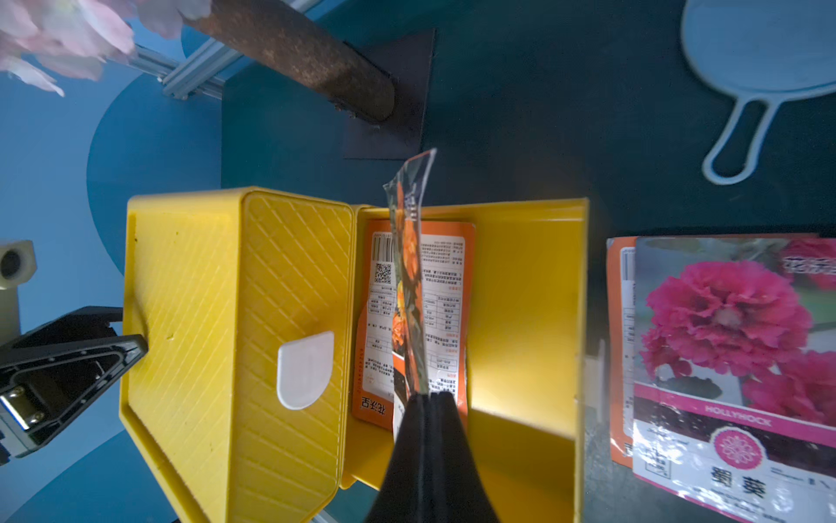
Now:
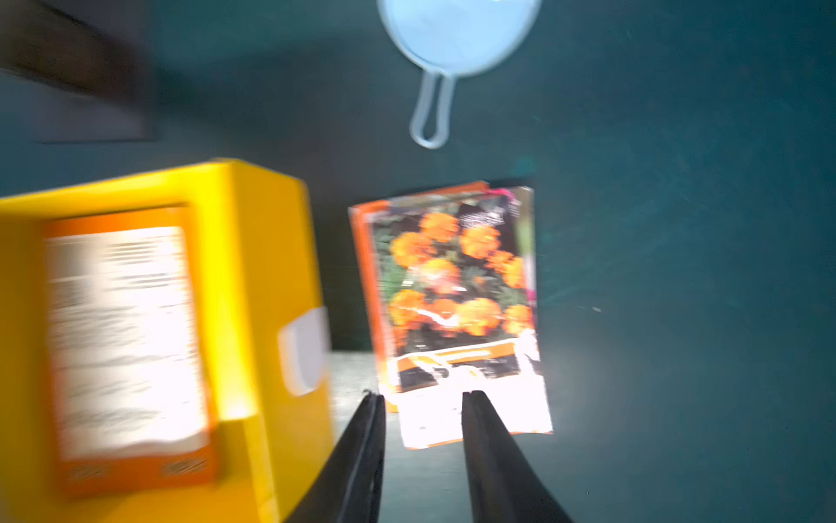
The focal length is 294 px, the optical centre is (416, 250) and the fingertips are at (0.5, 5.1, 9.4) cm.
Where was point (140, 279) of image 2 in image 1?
[432, 273]
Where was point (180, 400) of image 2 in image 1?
[443, 377]
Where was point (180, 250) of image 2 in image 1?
[460, 256]
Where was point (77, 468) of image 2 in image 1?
[368, 398]
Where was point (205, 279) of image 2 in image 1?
[478, 285]
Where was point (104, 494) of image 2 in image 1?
[376, 425]
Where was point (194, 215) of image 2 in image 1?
[476, 230]
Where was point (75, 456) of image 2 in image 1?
[370, 390]
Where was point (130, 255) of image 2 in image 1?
[427, 253]
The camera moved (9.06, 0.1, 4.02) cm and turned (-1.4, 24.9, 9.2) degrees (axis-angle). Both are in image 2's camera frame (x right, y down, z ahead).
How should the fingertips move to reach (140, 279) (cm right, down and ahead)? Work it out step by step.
Same point in image 1: (432, 273)
Lens distortion: small
Without the rotation = (432, 273) rotated by (1.4, -24.9, -9.2) degrees = (302, 275)
Disparity in x = 302 - 140 = 162 px
Pixels from centre = 302 - 416 = -114 px
Depth = (focal length × move right - pixels from centre × move ahead) / disparity = (294 × 9.06 - (-114) × 4.02) / 162 = (2663.64 - (-458.28)) / 162 = 3121.92 / 162 = 19.3 cm
Right of the camera ≈ -18.3 cm
Down from the camera ≈ 1.8 cm
Offset = (right, down, depth) - fingertips = (-18.3, 1.8, 19.3) - (0.5, 5.1, 9.4) = (-18.8, -3.3, 9.9) cm
Between the fingers? no
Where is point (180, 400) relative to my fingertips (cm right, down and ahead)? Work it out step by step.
Same point in image 1: (443, 377)
Lens distortion: small
Without the rotation = (443, 377) rotated by (1.4, -24.9, -9.2) degrees = (333, 378)
Disparity in x = 333 - 180 = 153 px
Pixels from centre = 333 - 416 = -83 px
Depth = (focal length × move right - pixels from centre × move ahead) / disparity = (294 × 9.06 - (-83) × 4.02) / 153 = (2663.64 - (-333.66)) / 153 = 2997.3 / 153 = 19.6 cm
Right of the camera ≈ -15.8 cm
Down from the camera ≈ 9.3 cm
Offset = (right, down, depth) - fingertips = (-15.8, 9.3, 19.6) - (0.5, 5.1, 9.4) = (-16.3, 4.2, 10.2) cm
Between the fingers? no
